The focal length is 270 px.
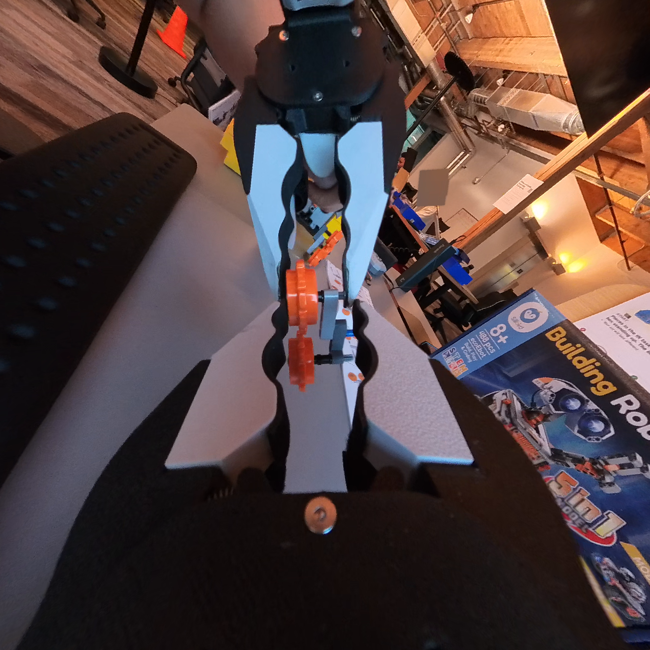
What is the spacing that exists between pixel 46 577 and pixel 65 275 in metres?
0.15

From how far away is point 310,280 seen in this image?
0.14 meters

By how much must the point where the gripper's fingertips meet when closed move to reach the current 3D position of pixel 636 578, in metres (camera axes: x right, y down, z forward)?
(0.259, 0.222, 0.072)

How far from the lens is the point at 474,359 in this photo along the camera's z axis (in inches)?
15.88

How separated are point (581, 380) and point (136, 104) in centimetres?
285.5

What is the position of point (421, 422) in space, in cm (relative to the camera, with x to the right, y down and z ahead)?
(2.5, 2.6, 7.1)

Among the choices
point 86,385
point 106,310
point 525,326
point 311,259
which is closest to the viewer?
point 86,385

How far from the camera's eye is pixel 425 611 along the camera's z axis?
0.130ft

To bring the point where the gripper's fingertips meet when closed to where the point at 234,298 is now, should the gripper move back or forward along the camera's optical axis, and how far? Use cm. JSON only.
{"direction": "forward", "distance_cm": 14.2}

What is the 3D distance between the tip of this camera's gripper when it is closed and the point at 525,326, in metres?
0.35

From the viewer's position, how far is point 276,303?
0.12m

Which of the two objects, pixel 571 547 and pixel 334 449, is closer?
pixel 571 547

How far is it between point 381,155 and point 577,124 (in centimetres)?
487.9

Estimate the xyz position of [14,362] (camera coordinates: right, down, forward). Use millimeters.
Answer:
(-147, 18, 129)

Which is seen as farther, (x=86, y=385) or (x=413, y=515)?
(x=86, y=385)

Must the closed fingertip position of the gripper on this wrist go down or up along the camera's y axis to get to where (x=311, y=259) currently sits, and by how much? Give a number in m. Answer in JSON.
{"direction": "up", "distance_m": 0.096}

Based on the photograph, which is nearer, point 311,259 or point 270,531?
point 270,531

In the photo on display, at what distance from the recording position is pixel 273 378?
0.10 metres

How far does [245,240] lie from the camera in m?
0.39

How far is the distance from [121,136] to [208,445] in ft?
1.27

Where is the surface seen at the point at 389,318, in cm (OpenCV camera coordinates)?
(14.0, -1.4, 59.6)

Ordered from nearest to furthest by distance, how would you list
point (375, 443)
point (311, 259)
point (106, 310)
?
1. point (375, 443)
2. point (106, 310)
3. point (311, 259)

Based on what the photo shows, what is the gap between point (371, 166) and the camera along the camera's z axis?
148mm

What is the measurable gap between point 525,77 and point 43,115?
6.03 meters

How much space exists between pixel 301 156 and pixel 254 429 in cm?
15.0

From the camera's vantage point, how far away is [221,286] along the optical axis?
0.29m

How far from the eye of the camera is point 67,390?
153mm
